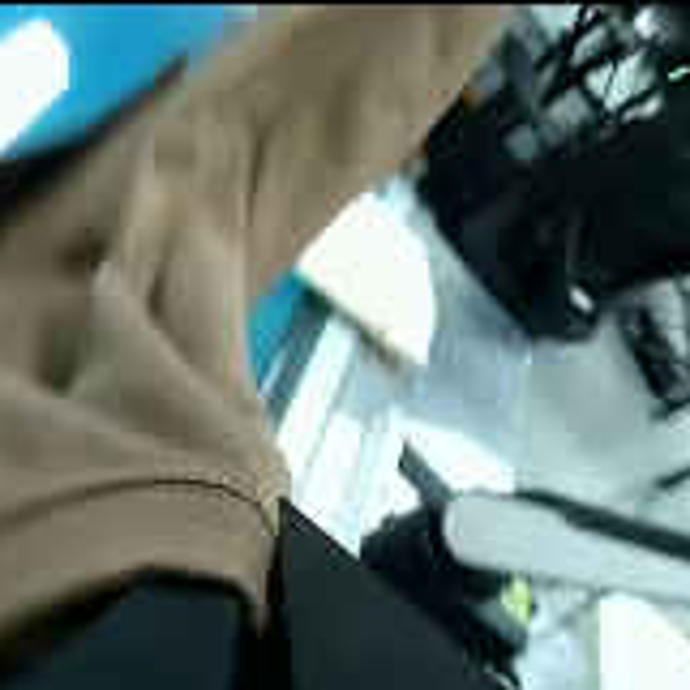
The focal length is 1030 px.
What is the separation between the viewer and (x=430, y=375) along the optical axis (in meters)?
1.098

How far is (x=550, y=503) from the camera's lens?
0.737 metres

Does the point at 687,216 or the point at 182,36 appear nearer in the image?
the point at 182,36

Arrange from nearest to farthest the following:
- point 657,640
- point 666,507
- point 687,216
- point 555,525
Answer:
point 555,525
point 657,640
point 687,216
point 666,507

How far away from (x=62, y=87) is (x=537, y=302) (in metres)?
1.437

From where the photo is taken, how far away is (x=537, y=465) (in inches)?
106.02

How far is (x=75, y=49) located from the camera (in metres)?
0.900

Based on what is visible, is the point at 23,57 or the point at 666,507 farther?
the point at 666,507

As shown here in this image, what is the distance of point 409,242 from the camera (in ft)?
3.767

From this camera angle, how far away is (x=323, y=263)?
99.6 centimetres

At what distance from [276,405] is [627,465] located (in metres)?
2.378

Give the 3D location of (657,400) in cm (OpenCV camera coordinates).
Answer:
(104.0, 18.8, 352.7)

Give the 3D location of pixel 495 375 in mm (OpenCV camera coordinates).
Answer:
(172, 35, 1207)

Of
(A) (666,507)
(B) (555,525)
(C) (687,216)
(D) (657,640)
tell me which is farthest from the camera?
(A) (666,507)

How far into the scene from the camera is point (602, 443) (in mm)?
3033

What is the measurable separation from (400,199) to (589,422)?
1978 millimetres

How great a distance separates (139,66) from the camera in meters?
0.960

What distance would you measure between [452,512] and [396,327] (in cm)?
31.6

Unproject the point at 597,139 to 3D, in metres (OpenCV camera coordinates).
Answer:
(0.474, -0.387, 2.000)

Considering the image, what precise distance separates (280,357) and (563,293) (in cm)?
126.4

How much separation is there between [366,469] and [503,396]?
1.059ft

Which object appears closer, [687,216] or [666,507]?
[687,216]

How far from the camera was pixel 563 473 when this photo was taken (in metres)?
2.770
